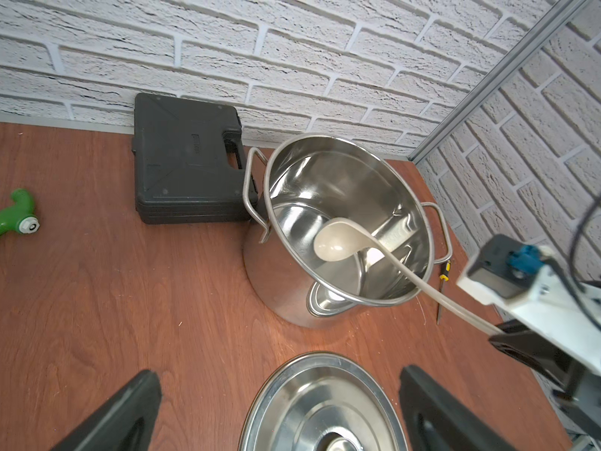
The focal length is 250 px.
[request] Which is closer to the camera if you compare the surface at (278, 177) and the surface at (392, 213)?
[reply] the surface at (278, 177)
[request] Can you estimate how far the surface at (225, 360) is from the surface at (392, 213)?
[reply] 342 mm
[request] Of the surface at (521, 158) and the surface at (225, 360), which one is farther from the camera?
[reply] the surface at (521, 158)
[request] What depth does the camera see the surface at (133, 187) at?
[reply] 410 mm
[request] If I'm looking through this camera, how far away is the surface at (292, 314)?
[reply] 381 mm
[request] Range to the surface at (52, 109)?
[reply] 420 mm
